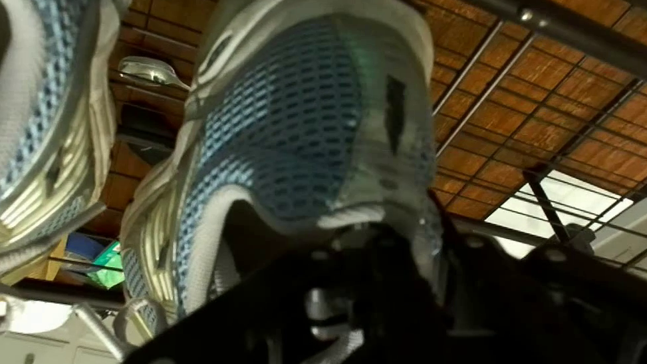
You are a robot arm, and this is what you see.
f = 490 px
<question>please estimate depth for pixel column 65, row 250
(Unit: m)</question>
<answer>About 0.730 meters</answer>
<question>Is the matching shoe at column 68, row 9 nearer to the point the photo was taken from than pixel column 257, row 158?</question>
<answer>Yes</answer>
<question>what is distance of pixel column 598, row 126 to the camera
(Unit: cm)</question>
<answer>About 67.7 centimeters</answer>
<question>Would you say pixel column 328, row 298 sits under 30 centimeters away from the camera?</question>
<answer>Yes</answer>
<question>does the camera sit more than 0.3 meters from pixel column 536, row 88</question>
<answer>Yes</answer>
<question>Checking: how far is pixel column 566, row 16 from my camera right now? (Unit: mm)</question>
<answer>About 205 millimeters</answer>
